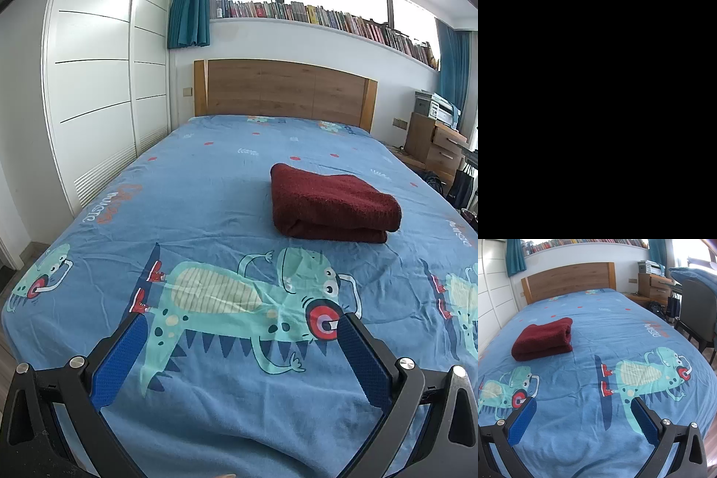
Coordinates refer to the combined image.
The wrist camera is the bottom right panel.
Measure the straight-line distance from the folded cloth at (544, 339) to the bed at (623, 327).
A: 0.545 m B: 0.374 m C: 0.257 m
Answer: B
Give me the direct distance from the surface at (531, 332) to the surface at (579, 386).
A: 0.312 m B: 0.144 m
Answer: A
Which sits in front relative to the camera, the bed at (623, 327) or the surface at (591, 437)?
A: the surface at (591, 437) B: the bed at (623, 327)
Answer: A
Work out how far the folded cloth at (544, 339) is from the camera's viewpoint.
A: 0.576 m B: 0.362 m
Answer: B
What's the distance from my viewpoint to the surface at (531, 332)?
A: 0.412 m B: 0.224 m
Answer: A
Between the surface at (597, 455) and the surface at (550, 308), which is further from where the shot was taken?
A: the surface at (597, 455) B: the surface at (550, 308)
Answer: B
